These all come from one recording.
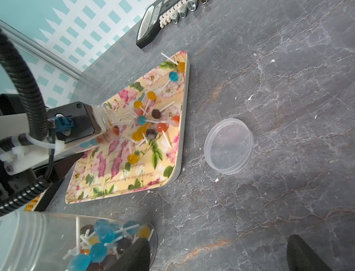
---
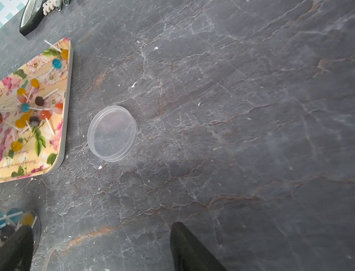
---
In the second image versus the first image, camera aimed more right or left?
Right
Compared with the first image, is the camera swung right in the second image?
Yes
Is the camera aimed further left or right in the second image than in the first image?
Right
